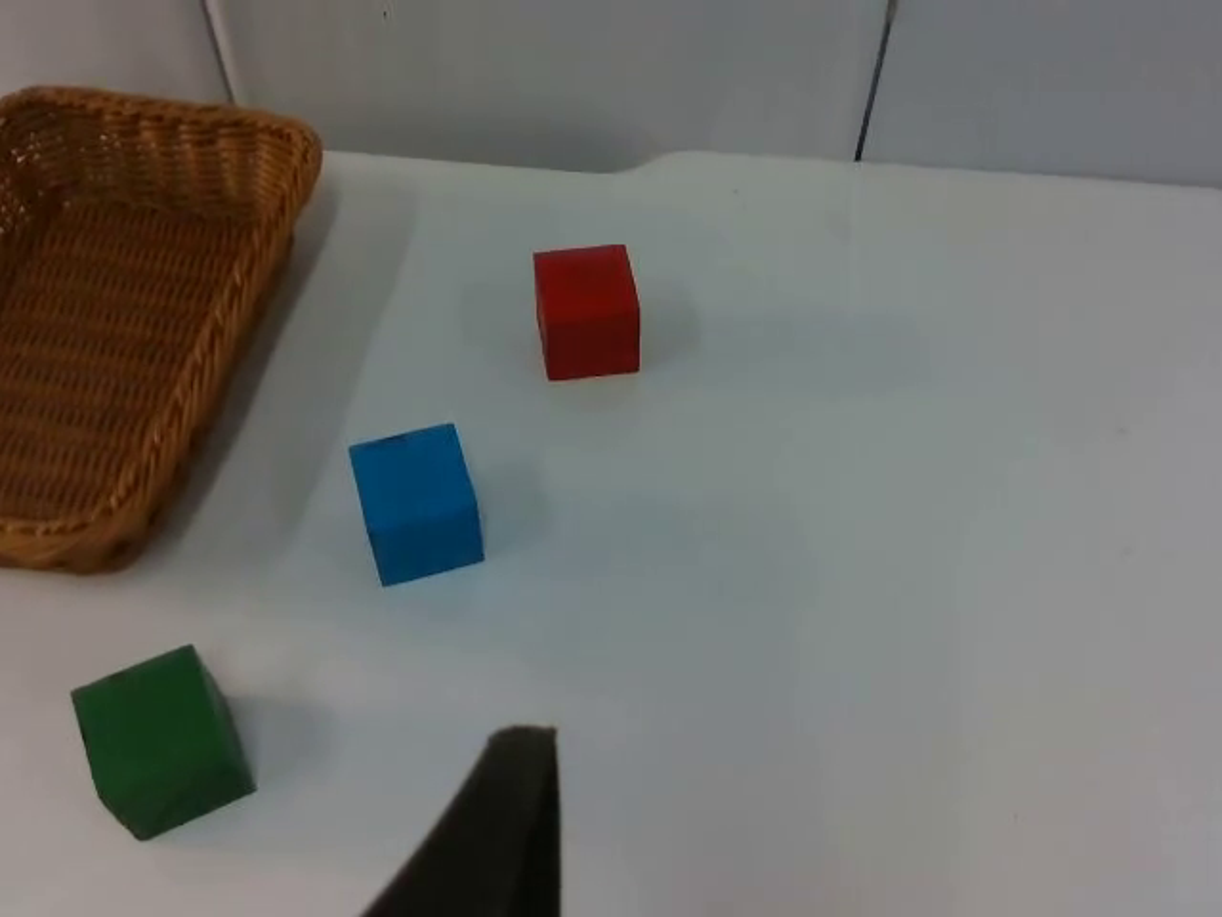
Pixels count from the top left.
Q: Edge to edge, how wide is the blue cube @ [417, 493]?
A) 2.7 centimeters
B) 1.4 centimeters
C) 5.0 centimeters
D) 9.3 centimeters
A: C)
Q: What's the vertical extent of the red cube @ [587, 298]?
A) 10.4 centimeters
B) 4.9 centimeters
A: B)
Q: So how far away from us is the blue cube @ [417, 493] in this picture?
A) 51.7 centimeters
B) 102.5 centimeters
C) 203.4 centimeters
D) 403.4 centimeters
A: A)
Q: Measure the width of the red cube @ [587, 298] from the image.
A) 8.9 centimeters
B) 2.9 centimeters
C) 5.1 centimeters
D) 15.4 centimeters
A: C)
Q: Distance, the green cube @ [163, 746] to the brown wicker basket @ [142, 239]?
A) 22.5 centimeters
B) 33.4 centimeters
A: B)
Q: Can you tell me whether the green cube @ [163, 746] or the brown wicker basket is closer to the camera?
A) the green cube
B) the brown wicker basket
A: A)
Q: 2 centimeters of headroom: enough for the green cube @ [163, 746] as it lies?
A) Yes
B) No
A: B)
